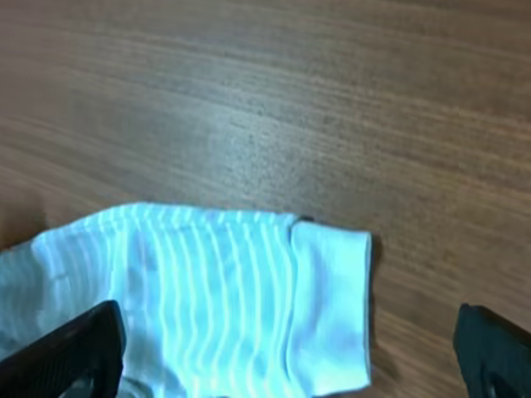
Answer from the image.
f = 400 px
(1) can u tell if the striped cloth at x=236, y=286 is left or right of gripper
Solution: Should be left.
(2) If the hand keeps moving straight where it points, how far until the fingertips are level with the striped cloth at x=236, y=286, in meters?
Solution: Something like 0.084 meters.
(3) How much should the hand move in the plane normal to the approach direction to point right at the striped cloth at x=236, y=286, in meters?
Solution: You'd move 0.032 meters to the left and 0.060 meters down.
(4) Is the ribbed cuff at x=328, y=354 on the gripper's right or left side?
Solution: Easy: right.
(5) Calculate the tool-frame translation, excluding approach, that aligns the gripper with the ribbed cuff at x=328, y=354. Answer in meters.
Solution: The alignment correction needed for the ribbed cuff at x=328, y=354 in the gripper's own frame is 0.013 meters to the right and 0.071 meters down.
